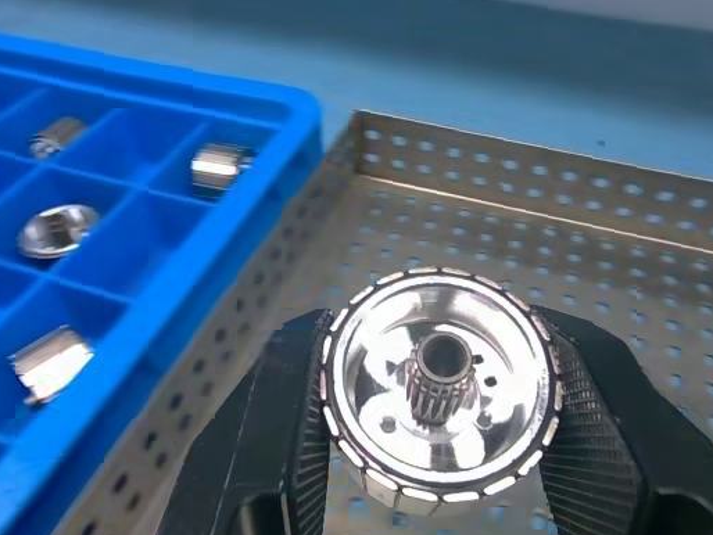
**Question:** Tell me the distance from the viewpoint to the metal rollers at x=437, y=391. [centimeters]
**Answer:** 7.9 cm.

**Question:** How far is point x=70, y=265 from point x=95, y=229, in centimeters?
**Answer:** 2.1 cm.

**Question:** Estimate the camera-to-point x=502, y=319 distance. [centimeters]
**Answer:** 8.9 cm.

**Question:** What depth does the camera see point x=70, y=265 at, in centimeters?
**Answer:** 23.5 cm.

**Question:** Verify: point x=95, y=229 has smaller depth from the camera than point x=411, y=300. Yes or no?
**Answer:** No.

